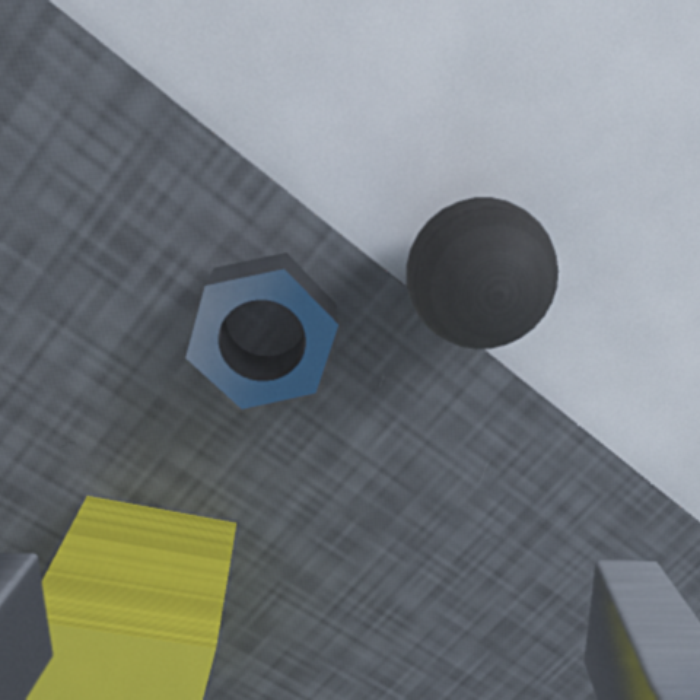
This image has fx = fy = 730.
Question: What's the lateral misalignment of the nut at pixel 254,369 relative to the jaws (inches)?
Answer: 1.2 in left

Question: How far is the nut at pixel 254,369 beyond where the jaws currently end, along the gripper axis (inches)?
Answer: 4.7 in

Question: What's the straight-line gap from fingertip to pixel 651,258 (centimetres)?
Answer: 17.5 cm

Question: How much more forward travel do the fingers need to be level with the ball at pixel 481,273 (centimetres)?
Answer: 9.5 cm

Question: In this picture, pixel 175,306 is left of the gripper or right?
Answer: Left

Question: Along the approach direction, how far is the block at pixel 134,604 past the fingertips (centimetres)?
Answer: 8.3 cm

